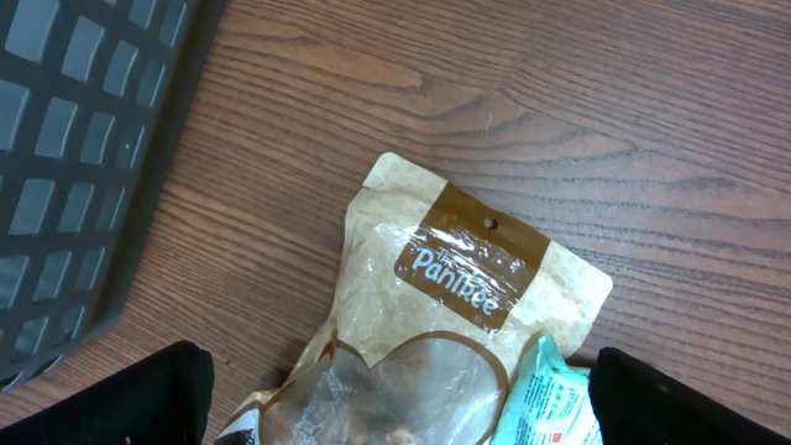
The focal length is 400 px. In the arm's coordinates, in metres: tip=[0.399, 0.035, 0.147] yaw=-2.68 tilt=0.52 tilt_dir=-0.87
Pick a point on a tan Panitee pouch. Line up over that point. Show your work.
Tan Panitee pouch: pixel (462, 286)
Going straight down, the gripper lands at: (425, 294)
Error right in the picture ≈ 0.021 m
Error up in the picture ≈ 0.005 m
Picture right, in the arm's axes = (cos(yaw), sin(yaw)) = (cos(-2.68), sin(-2.68)) = (-0.895, -0.445)
Picture up, in the arm's axes = (-sin(yaw), cos(yaw)) = (0.445, -0.895)
Move = error right · picture right + error up · picture up = 0.021 · (-0.895, -0.445) + 0.005 · (0.445, -0.895) = (-0.017, -0.014) m
Goal = tip + move = (0.399, 0.035) + (-0.017, -0.014) = (0.382, 0.021) m
Distance to move = √((-0.017)² + (-0.014)²) = 0.022 m
Already lined up (within 0.02 m)? 0.022 ≥ 0.02, so no
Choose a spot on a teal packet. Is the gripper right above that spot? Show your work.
Teal packet: pixel (548, 415)
Going straight down, the gripper lands at: (425, 294)
Error right in the picture ≈ 0.065 m
Error up in the picture ≈ -0.059 m
Picture right, in the arm's axes = (cos(yaw), sin(yaw)) = (cos(-2.68), sin(-2.68)) = (-0.895, -0.445)
Picture up, in the arm's axes = (-sin(yaw), cos(yaw)) = (0.445, -0.895)
Move = error right · picture right + error up · picture up = 0.065 · (-0.895, -0.445) + (-0.059) · (0.445, -0.895) = (-0.084, 0.024) m
Goal = tip + move = (0.399, 0.035) + (-0.084, 0.024) = (0.315, 0.059) m
Distance to move = √((-0.084)² + 0.024²) = 0.087 m
Lined up (within 0.02 m)? 0.087 ≥ 0.02, so no
